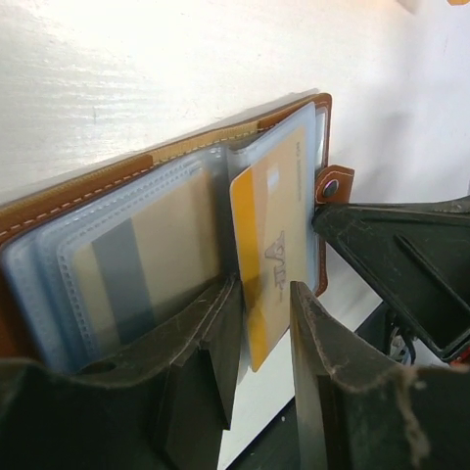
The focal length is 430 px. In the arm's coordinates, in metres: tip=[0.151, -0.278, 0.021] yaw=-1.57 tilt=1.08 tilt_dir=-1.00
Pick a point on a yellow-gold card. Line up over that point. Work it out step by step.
Yellow-gold card: pixel (270, 258)
Spot straight below the gripper: (250, 283)
Offset right in the image ~ 0.014 m
Offset up in the image ~ 0.004 m
Image right, in the arm's axes = (cos(yaw), sin(yaw)) = (cos(-1.57), sin(-1.57)) = (0.001, -1.000)
Image up, in the arm's axes = (-sin(yaw), cos(yaw)) = (1.000, 0.001)
Move = offset right * image right + offset up * image up = 0.014 * (0.001, -1.000) + 0.004 * (1.000, 0.001) = (0.004, -0.014) m
Target = tip + move = (0.151, -0.278) + (0.004, -0.014) = (0.155, -0.292) m
Length of the move = sqrt(0.004**2 + (-0.014)**2) = 0.015 m
Already lined up (within 0.02 m)? 0.015 < 0.02, so yes
